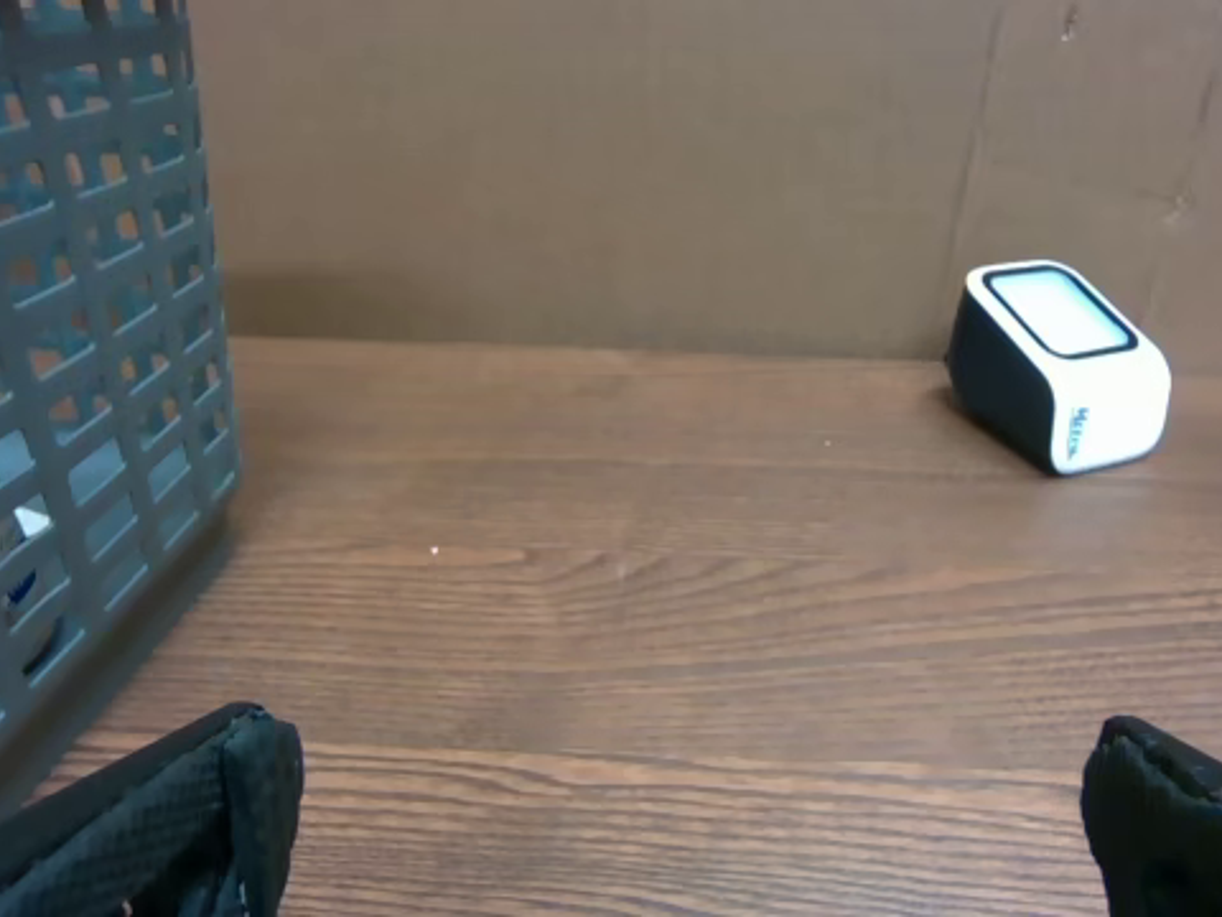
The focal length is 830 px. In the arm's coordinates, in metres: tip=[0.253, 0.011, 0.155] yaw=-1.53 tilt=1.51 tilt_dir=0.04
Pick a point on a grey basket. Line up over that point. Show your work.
Grey basket: pixel (39, 212)
Spot straight below the gripper: below the picture
Gap right in the picture ~ -0.187 m
Gap up in the picture ~ 0.175 m
Picture right, in the arm's axes = (cos(yaw), sin(yaw)) = (cos(-1.53), sin(-1.53)) = (0.041, -0.999)
Picture up, in the arm's axes = (-sin(yaw), cos(yaw)) = (0.999, 0.041)
Move = gap right * picture right + gap up * picture up = -0.187 * (0.041, -0.999) + 0.175 * (0.999, 0.041) = (0.167, 0.194) m
Target = tip + move = (0.253, 0.011) + (0.167, 0.194) = (0.420, 0.205) m
Length of the move = sqrt(0.167**2 + 0.194**2) = 0.256 m
Lined up before the move (within 0.02 m)? 0.256 >= 0.02, so no
